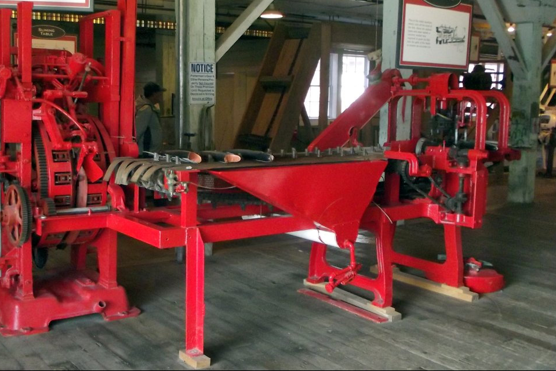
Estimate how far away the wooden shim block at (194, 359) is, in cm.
364.8
